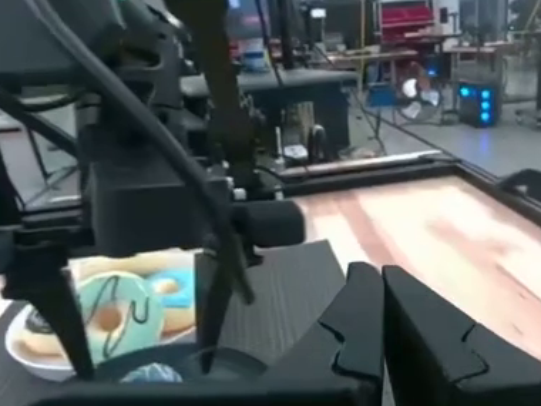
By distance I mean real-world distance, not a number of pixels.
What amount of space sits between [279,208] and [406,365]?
0.209 meters

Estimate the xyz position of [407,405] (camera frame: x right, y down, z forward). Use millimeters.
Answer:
(24, 35, 78)

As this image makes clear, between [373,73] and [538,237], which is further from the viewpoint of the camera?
[373,73]

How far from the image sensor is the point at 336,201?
71.9 cm

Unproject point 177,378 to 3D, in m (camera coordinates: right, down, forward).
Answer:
(-0.066, 0.127, 0.347)

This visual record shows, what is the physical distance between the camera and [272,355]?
38.5 cm

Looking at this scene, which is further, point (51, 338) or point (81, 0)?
point (51, 338)

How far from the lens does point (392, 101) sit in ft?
12.706

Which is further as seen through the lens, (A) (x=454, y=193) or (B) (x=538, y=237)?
(A) (x=454, y=193)

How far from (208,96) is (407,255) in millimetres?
354

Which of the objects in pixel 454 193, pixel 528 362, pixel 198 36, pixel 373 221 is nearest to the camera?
pixel 528 362

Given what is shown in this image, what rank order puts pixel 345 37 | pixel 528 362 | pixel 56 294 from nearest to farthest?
pixel 528 362
pixel 56 294
pixel 345 37

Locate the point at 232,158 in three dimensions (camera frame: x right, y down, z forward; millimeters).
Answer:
(-57, -70, 757)

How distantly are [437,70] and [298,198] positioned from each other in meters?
3.578

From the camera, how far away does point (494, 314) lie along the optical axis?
1.276ft

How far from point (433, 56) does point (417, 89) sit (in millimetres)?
306

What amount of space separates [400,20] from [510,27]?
3.224 feet

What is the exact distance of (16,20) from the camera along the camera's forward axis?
0.585 ft

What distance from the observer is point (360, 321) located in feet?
0.244

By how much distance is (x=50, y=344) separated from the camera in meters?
0.409

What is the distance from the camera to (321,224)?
643 mm

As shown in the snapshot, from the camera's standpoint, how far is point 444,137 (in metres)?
3.833

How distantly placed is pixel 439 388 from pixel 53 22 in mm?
174
